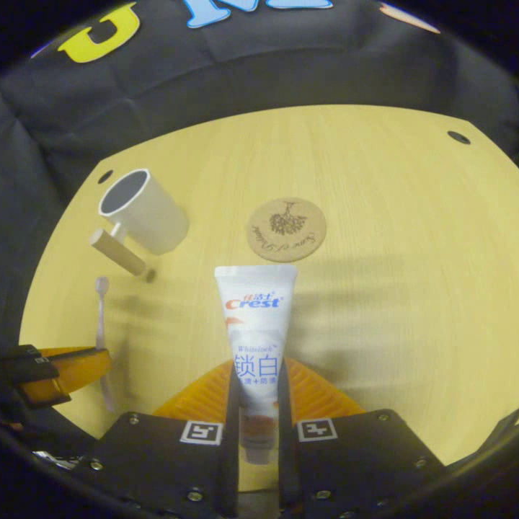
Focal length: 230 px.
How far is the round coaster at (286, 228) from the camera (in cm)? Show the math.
Actual size ≈ 9.3 cm
Opposite edges: (246, 229), (326, 229)
Size in pixels = 326 − 246 = 80 px
Distance from the camera = focal length × actual size ÷ size in pixels = 230 × 9.3 ÷ 80 = 26.7 cm
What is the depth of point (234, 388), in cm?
10.6
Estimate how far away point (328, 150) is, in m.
0.314
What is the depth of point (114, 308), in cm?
27.4
